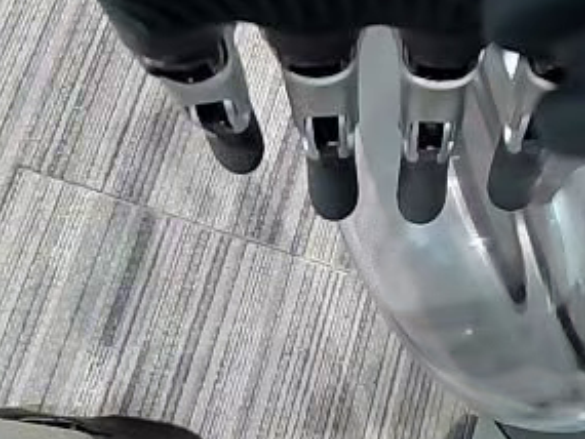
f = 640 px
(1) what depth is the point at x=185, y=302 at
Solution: Roughly 23.3 inches
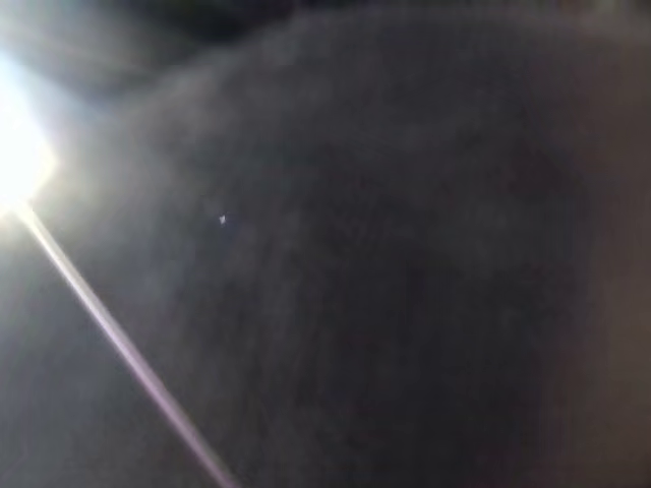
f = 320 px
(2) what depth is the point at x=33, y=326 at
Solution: Roughly 3.3 inches
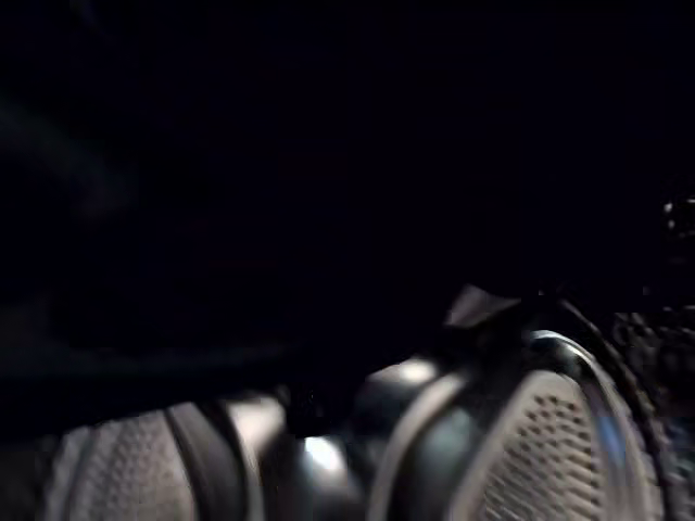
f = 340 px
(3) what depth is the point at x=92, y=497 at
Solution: Roughly 1.7 inches
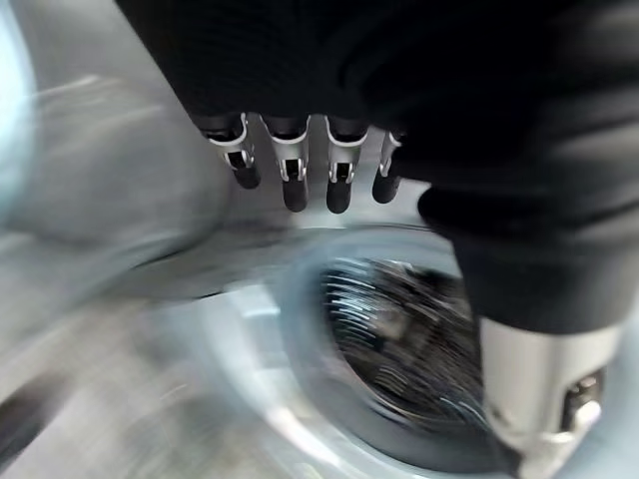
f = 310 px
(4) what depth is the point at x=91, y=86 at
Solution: Roughly 5.9 inches
